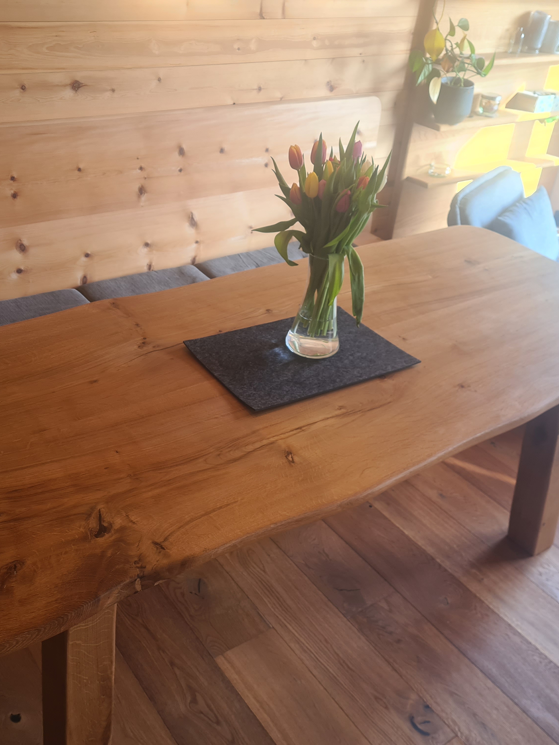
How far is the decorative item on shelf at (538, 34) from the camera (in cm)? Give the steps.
Edges: (541, 11), (528, 52)
True size ≈ 18.5 cm
Size in pixels = √((541 - 528)² + (52 - 11)²) = 43 px
Focal length ≈ 750 px
Depth = focal length · true size / size in pixels = 750 · 18.5 / 43 = 322.7 cm
